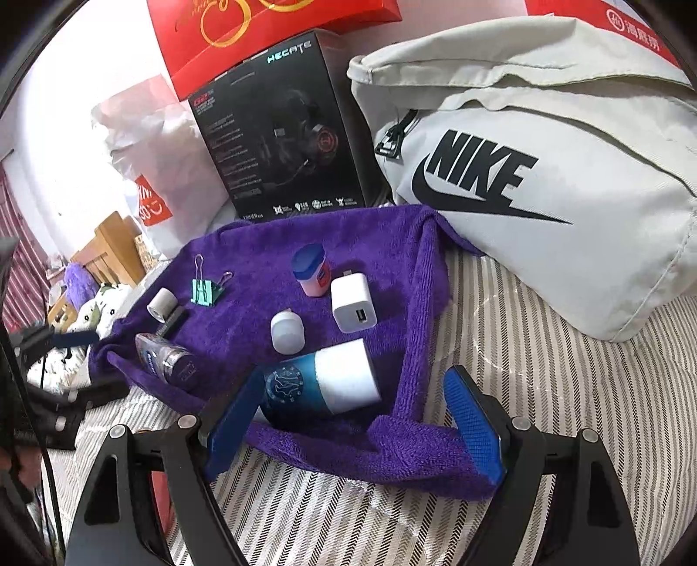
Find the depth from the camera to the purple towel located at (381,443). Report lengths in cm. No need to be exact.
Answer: Around 9 cm
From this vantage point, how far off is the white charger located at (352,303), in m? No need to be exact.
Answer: Around 0.16 m
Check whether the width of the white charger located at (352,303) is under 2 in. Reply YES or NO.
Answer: YES
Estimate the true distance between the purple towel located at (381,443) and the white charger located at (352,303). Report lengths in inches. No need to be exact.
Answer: Around 4 in
